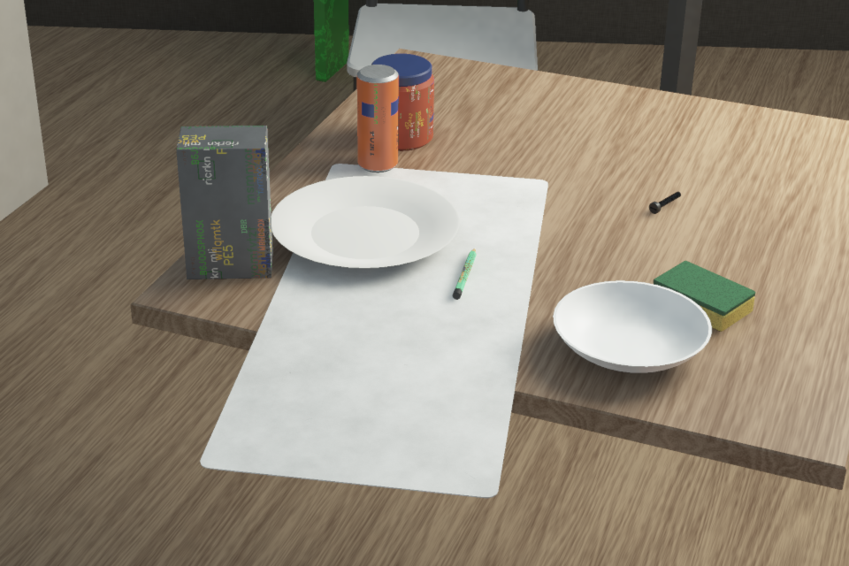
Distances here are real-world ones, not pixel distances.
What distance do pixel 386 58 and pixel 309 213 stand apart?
28.9cm

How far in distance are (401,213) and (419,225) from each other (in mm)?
39

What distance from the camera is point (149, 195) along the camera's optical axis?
148.78 inches

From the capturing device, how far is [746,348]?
1589mm

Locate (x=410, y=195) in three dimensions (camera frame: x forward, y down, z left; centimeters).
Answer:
(184.7, -11.0, 1.7)

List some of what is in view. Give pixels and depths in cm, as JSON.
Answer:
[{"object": "bolt", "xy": [657, 206], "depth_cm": 183.8}, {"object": "can", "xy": [378, 118], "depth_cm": 188.5}]

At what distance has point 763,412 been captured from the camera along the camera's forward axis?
1.490 meters

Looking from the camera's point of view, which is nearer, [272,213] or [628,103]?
[272,213]

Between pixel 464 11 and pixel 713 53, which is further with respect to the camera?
pixel 713 53

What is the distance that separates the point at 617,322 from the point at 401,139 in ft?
1.605

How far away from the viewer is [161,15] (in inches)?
186.16

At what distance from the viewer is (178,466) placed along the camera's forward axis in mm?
2834

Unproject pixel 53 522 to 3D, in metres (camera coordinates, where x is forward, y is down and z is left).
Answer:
(2.690, 0.439, 0.681)

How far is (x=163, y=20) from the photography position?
15.543 feet

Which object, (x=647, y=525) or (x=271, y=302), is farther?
(x=647, y=525)

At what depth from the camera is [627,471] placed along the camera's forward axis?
284.1 cm

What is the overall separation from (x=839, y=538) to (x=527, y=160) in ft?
3.734

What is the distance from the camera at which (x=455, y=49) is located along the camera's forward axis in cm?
345.3
